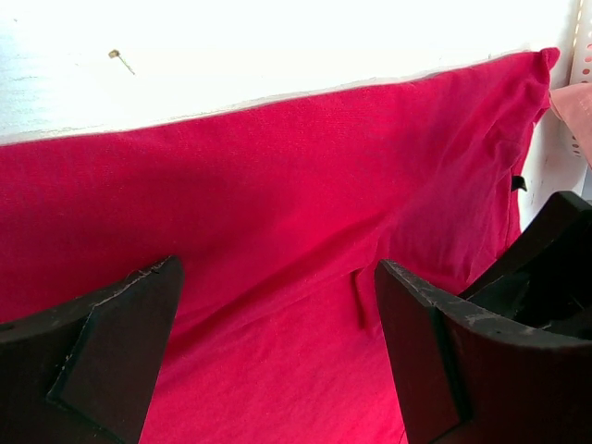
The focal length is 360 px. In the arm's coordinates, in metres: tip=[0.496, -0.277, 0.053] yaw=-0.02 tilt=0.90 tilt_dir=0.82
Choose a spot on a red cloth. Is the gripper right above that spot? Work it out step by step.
Red cloth: pixel (280, 201)
Spot straight below the gripper: (242, 250)
Error right in the picture ≈ 0.020 m
Error up in the picture ≈ 0.021 m
Picture right, in the arm's axes = (cos(yaw), sin(yaw)) = (cos(-0.02), sin(-0.02)) = (1.000, -0.020)
Picture up, in the arm's axes = (-sin(yaw), cos(yaw)) = (0.020, 1.000)
Move = error right × picture right + error up × picture up = 0.020 × (1.000, -0.020) + 0.021 × (0.020, 1.000) = (0.020, 0.021) m
New position = tip + move = (0.496, -0.277) + (0.020, 0.021) = (0.516, -0.256) m
Distance to move = √(0.020² + 0.021²) = 0.029 m
Lined up (within 0.02 m)? 0.029 ≥ 0.02, so no
